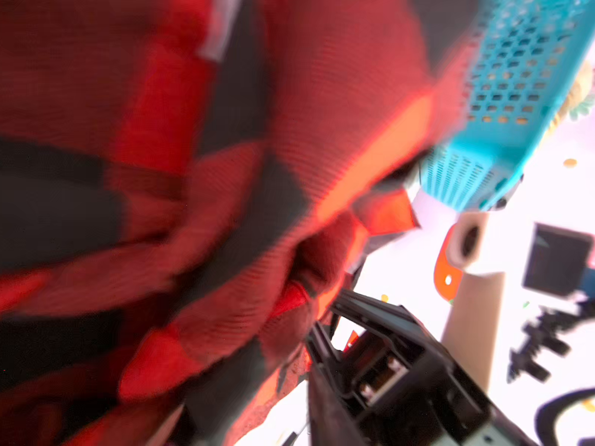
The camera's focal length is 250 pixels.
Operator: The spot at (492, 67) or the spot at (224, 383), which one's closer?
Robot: the spot at (224, 383)
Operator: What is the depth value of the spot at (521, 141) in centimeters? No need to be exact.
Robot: 25cm
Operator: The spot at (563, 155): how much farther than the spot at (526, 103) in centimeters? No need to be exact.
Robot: 24cm
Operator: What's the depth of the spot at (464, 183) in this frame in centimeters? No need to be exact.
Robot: 36cm
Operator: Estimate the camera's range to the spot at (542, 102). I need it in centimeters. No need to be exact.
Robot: 25cm
